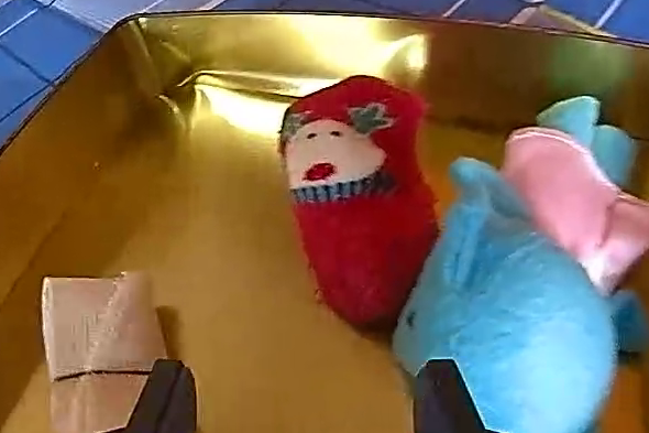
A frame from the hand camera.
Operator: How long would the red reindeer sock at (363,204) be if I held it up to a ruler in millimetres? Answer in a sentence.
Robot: At its longest, the red reindeer sock at (363,204) measures roughly 93 millimeters.
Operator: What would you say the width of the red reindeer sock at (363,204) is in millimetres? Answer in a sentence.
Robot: The span of the red reindeer sock at (363,204) from edge to edge is 49 millimeters.
